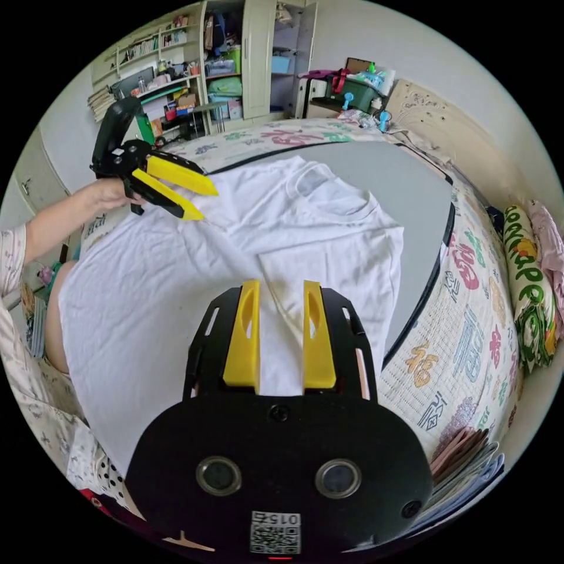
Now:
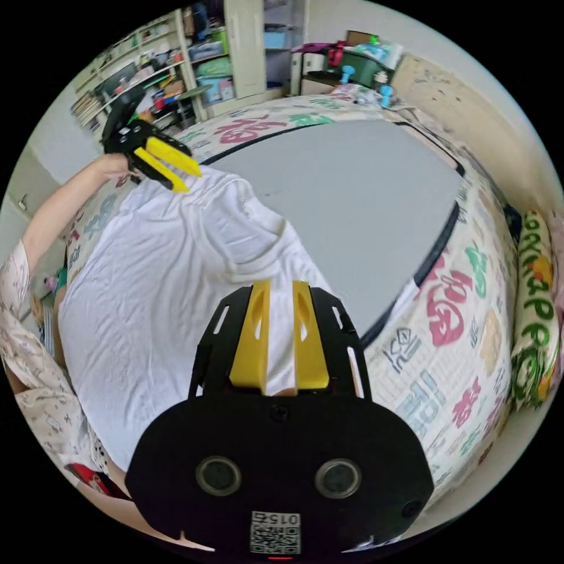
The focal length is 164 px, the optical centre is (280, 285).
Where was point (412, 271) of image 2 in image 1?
[441, 237]
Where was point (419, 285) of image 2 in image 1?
[447, 247]
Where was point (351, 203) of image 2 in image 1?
[396, 193]
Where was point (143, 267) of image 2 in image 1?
[235, 212]
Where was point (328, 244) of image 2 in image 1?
[394, 213]
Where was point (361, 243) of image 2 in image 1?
[411, 216]
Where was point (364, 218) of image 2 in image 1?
[407, 203]
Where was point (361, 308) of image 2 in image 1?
[425, 252]
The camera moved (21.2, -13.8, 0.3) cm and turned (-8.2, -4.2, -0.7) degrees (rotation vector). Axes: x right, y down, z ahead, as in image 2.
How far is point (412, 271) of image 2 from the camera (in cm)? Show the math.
In image 1: (441, 237)
Lens distortion: too large to triangulate
Depth by eye ≈ 24.5 cm
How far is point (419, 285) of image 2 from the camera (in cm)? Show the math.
In image 1: (447, 247)
Lens distortion: too large to triangulate
Depth by eye ≈ 24.5 cm
